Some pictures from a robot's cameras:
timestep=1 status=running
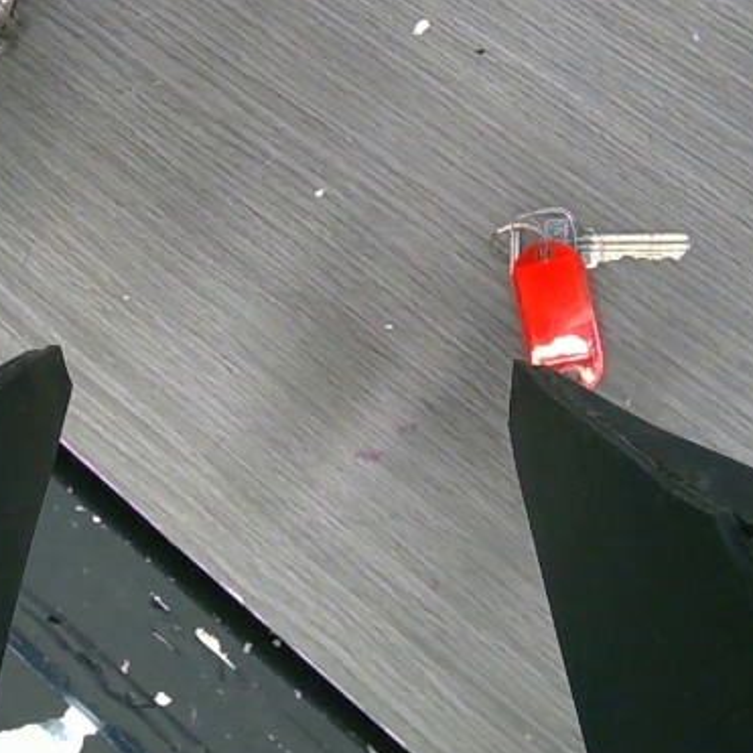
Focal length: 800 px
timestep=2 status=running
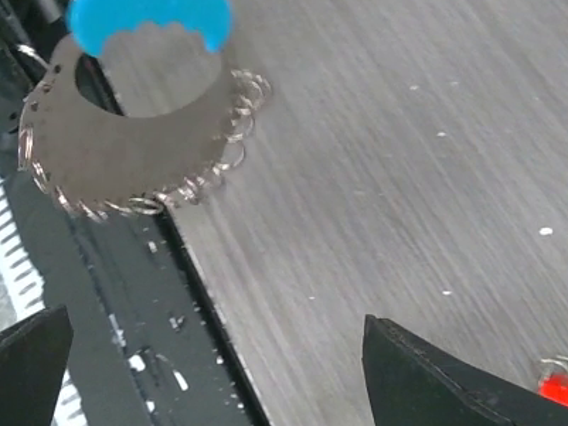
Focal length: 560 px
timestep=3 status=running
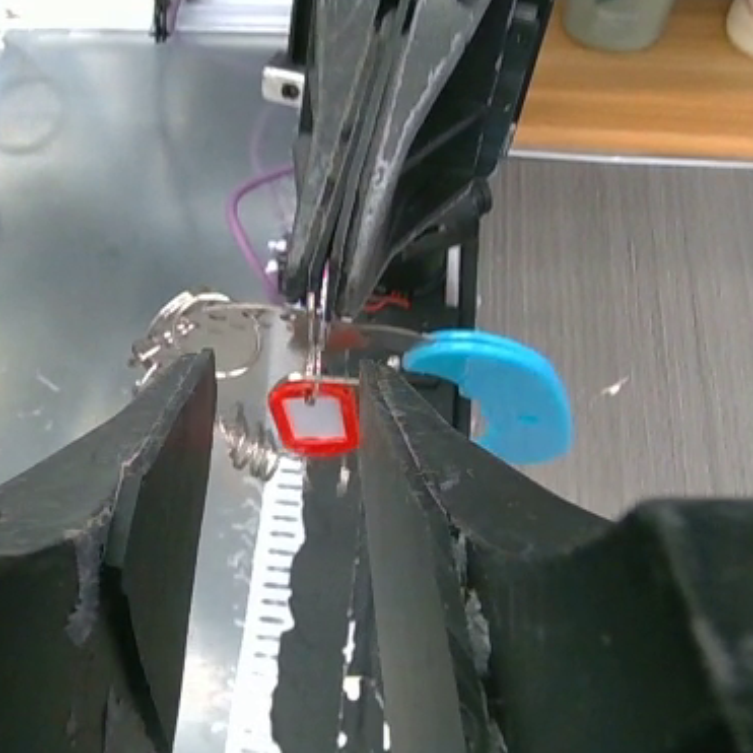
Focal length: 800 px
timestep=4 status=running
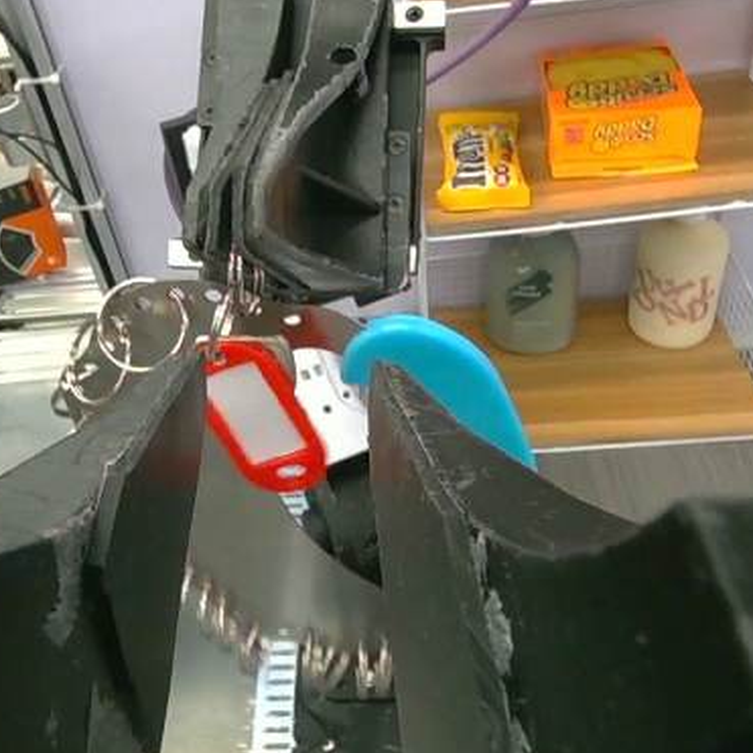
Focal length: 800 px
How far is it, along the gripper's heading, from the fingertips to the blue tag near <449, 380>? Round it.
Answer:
2cm.
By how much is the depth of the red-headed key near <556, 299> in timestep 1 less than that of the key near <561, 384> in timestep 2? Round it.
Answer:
5cm.
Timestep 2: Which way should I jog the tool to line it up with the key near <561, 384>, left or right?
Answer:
Right.
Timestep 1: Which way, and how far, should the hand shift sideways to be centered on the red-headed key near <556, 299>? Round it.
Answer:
Right 8cm.
